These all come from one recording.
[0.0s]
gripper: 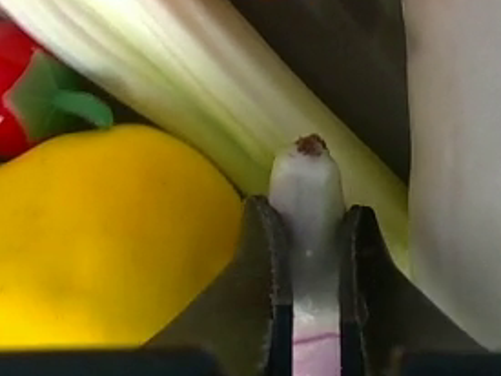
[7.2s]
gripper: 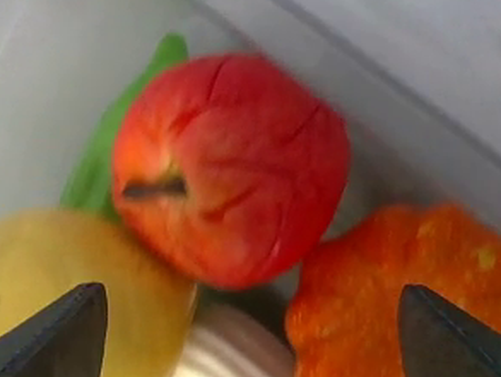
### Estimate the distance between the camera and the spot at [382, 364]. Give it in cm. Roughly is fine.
17 cm

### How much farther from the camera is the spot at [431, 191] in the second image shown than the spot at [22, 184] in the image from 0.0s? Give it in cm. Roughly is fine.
8 cm

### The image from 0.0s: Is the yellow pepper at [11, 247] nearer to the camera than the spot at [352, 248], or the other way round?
the spot at [352, 248]

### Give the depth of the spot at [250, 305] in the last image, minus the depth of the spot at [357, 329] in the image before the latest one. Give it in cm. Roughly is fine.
16 cm

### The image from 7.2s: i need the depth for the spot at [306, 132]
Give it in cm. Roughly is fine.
17 cm

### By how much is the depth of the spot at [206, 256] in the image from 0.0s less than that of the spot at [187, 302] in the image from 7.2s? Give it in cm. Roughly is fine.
6 cm

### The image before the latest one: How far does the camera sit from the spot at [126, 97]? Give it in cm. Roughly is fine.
17 cm

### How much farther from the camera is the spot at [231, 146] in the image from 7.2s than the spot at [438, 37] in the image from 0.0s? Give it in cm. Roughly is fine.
3 cm

